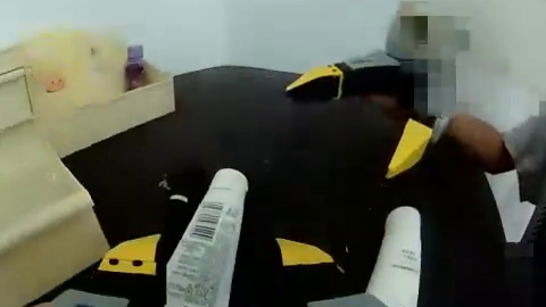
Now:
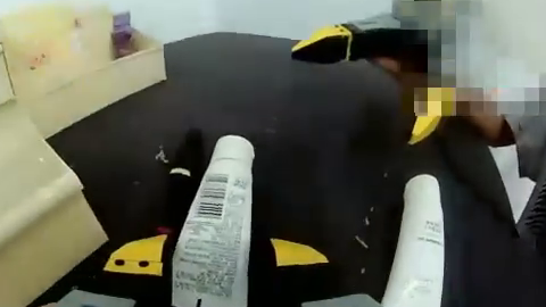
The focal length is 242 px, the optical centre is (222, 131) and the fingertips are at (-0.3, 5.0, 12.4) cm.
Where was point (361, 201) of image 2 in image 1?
[344, 231]
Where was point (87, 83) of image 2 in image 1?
[100, 110]
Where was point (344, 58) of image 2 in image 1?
[335, 96]
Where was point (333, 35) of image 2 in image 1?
[325, 76]
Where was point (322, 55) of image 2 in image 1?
[314, 93]
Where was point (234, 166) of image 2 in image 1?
[229, 196]
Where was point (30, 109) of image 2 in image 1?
[46, 129]
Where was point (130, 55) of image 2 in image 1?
[142, 87]
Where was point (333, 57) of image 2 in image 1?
[326, 95]
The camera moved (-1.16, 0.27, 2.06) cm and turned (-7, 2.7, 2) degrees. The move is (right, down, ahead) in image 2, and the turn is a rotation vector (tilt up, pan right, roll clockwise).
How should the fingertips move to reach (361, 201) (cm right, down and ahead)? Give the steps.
Same point in image 1: (344, 231)
Lens distortion: large, but it mostly cancels out here
Without the rotation = (344, 231) rotated by (7, -2.7, -2) degrees = (328, 192)
Disparity in x = 328 − 361 = -33 px
Pixels from centre = 328 − 222 = 106 px
Depth = (focal length × move right − pixels from centre × move ahead) / disparity = (242 × (-1.16) − 106 × 2.06) / (-33) = (-280.72 − 218.36) / (-33) = -499.08 / (-33) = 15.1 cm
Right of the camera ≈ 10.2 cm
Down from the camera ≈ 5.2 cm
Offset = (right, down, depth) − fingertips = (10.2, 5.2, 15.1) − (-0.3, 5.0, 12.4) = (10.5, 0.2, 2.7) cm
Between the fingers? no
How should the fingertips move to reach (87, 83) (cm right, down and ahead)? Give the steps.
Same point in image 1: (100, 110)
Lens distortion: too large to triangulate
Estimated depth ≈ 24.8 cm
Right of the camera ≈ -15.9 cm
Down from the camera ≈ -5.6 cm
Offset = (right, down, depth) − fingertips = (-15.9, -5.6, 24.8) − (-0.3, 5.0, 12.4) = (-15.6, -10.6, 12.4) cm
Between the fingers? no
